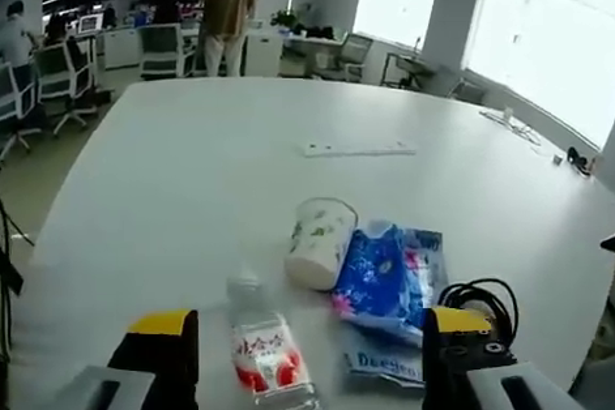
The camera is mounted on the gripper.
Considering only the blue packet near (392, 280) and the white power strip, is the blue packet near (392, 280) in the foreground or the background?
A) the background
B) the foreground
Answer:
B)
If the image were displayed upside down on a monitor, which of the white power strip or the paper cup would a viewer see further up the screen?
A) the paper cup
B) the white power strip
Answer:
A)
